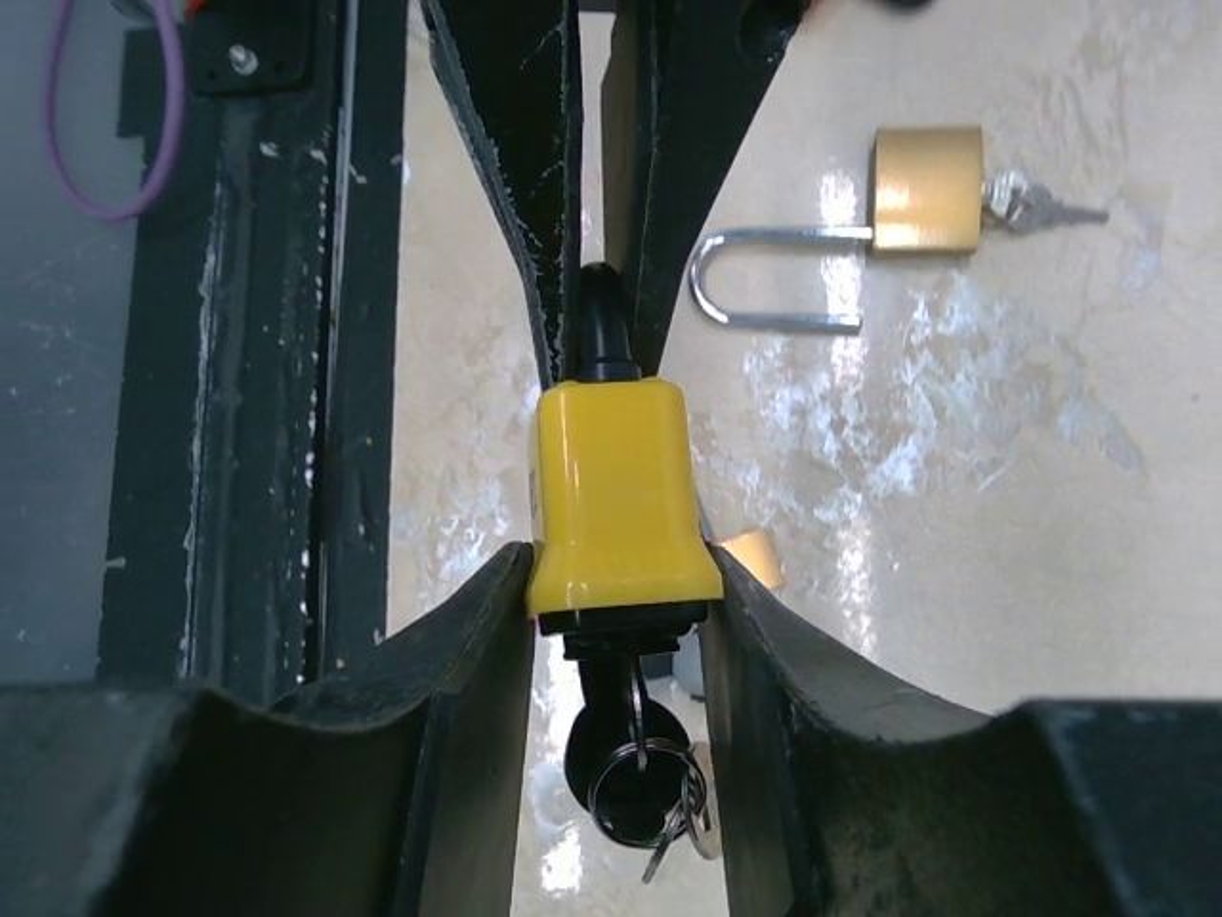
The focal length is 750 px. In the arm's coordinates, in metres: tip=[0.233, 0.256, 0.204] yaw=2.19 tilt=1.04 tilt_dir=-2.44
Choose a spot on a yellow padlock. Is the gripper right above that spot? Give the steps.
Yellow padlock: at (621, 493)
Going straight down, the gripper lands at: (619, 560)
Gap right in the picture ≈ 0.007 m
Gap up in the picture ≈ 0.008 m
Picture right, in the arm's axes = (cos(yaw), sin(yaw)) = (cos(2.19), sin(2.19)) = (-0.580, 0.814)
Picture up, in the arm's axes = (-sin(yaw), cos(yaw)) = (-0.814, -0.580)
Move = gap right × picture right + gap up × picture up = 0.007 × (-0.580, 0.814) + 0.008 × (-0.814, -0.580) = (-0.011, 0.001) m
Goal = tip + move = (0.233, 0.256) + (-0.011, 0.001) = (0.222, 0.257) m
Length of the move = √((-0.011)² + 0.001²) = 0.011 m
Lined up (within 0.02 m)? 0.011 < 0.02, so yes
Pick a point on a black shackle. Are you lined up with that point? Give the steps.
Black shackle: at (602, 331)
Going straight down, the gripper lands at: (619, 560)
Gap right in the picture ≈ 0.003 m
Gap up in the picture ≈ 0.036 m
Picture right, in the arm's axes = (cos(yaw), sin(yaw)) = (cos(2.19), sin(2.19)) = (-0.580, 0.814)
Picture up, in the arm's axes = (-sin(yaw), cos(yaw)) = (-0.814, -0.580)
Move = gap right × picture right + gap up × picture up = 0.003 × (-0.580, 0.814) + 0.036 × (-0.814, -0.580) = (-0.031, -0.018) m
Goal = tip + move = (0.233, 0.256) + (-0.031, -0.018) = (0.202, 0.238) m
Length of the move = √((-0.031)² + (-0.018)²) = 0.036 m
Lined up (within 0.02 m)? 0.036 ≥ 0.02, so no
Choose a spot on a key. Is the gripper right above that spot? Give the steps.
Key: at (631, 759)
Going straight down, the gripper lands at: (619, 560)
Gap right in the picture ≈ 0.006 m
Gap up in the picture ≈ -0.033 m
Picture right, in the arm's axes = (cos(yaw), sin(yaw)) = (cos(2.19), sin(2.19)) = (-0.580, 0.814)
Picture up, in the arm's axes = (-sin(yaw), cos(yaw)) = (-0.814, -0.580)
Move = gap right × picture right + gap up × picture up = 0.006 × (-0.580, 0.814) + (-0.033) × (-0.814, -0.580) = (0.023, 0.024) m
Goal = tip + move = (0.233, 0.256) + (0.023, 0.024) = (0.256, 0.280) m
Length of the move = √(0.023² + 0.024²) = 0.033 m
Lined up (within 0.02 m)? 0.033 ≥ 0.02, so no
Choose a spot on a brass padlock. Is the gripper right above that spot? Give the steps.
Brass padlock: at (927, 186)
Going straight down, the gripper lands at: (619, 560)
Gap right in the picture ≈ 0.109 m
Gap up in the picture ≈ 0.167 m
Picture right, in the arm's axes = (cos(yaw), sin(yaw)) = (cos(2.19), sin(2.19)) = (-0.580, 0.814)
Picture up, in the arm's axes = (-sin(yaw), cos(yaw)) = (-0.814, -0.580)
Move = gap right × picture right + gap up × picture up = 0.109 × (-0.580, 0.814) + 0.167 × (-0.814, -0.580) = (-0.199, -0.008) m
Goal = tip + move = (0.233, 0.256) + (-0.199, -0.008) = (0.034, 0.248) m
Length of the move = √((-0.199)² + (-0.008)²) = 0.199 m
Lined up (within 0.02 m)? 0.199 ≥ 0.02, so no
